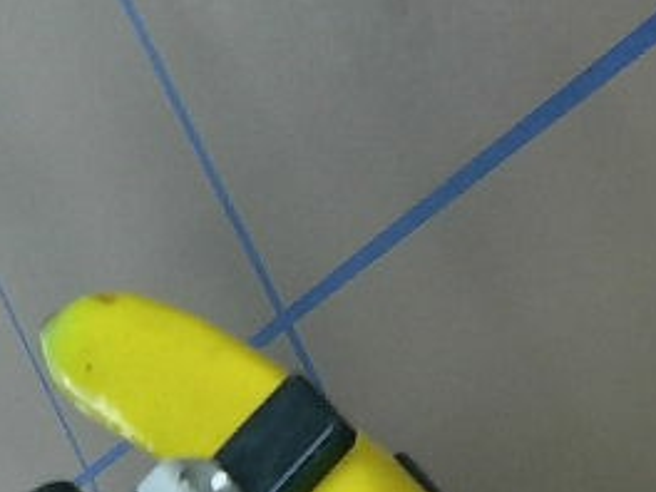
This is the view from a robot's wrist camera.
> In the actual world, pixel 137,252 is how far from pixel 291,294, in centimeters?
18.0
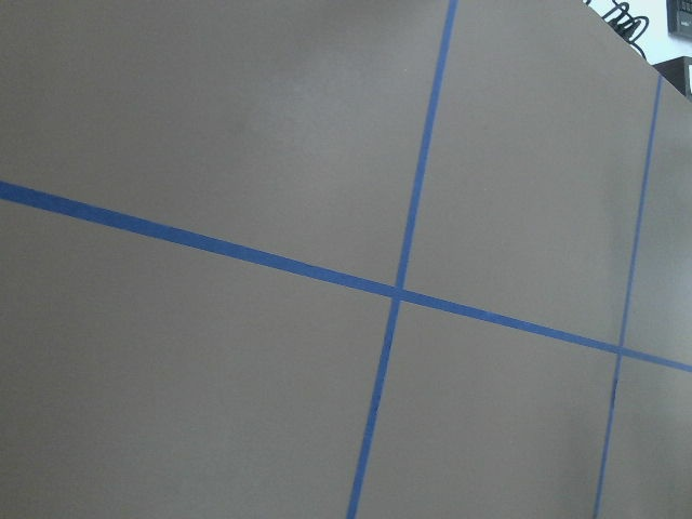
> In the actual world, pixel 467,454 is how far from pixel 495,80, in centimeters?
37.9
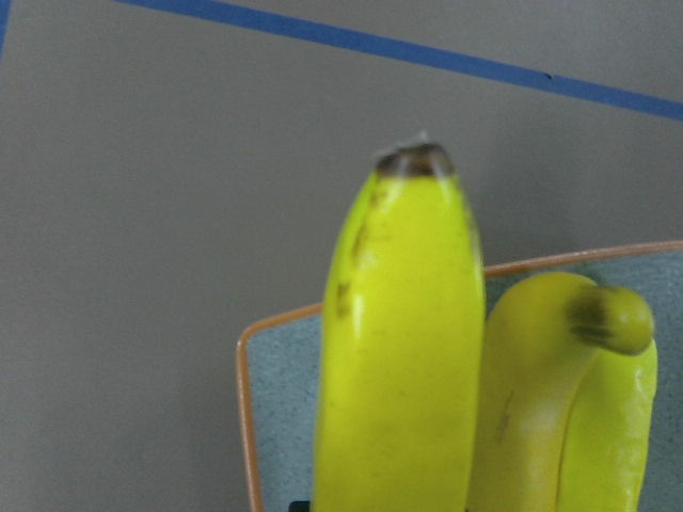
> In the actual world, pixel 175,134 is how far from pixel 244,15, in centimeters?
6.8
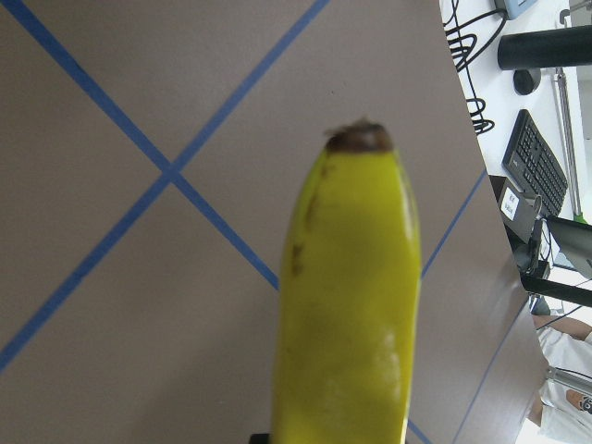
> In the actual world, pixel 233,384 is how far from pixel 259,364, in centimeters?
3.4
